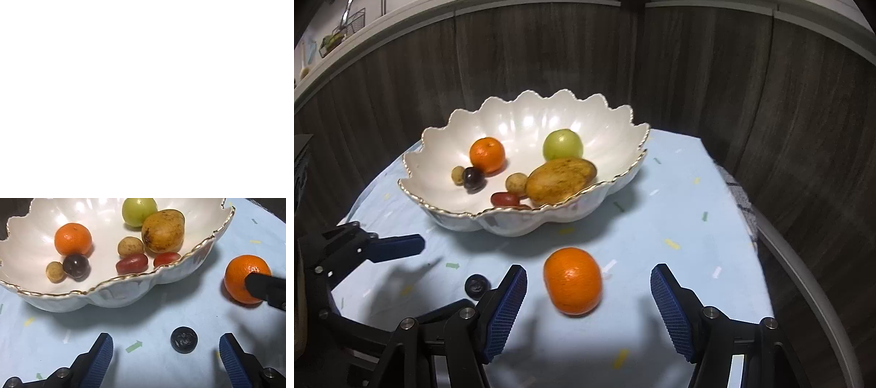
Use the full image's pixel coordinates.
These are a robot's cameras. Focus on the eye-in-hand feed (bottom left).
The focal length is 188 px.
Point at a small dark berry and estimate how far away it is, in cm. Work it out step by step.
Location: (184, 339)
Endpoints: (184, 326), (184, 354)
Span in the image = 354 − 326 = 28 px
True span ≈ 2.1 cm
Distance from the camera = focal length × true span / span in the image = 188 × 2.1 / 28 = 14.1 cm
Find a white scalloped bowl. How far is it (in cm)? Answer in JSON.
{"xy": [24, 226], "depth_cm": 19.8}
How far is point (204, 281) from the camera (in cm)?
18.7
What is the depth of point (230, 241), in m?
0.229
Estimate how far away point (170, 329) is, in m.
0.153
